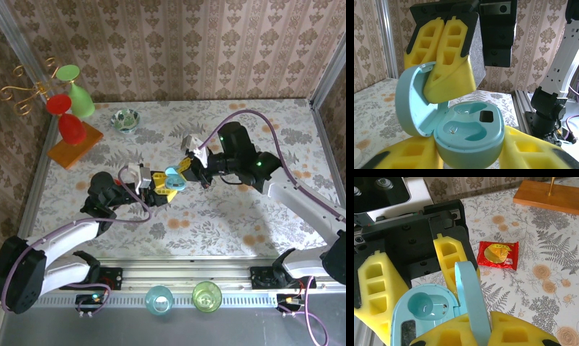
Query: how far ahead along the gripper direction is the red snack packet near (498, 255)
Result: 0.322 m
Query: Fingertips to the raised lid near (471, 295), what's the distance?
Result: 0.026 m
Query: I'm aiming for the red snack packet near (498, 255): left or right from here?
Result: right
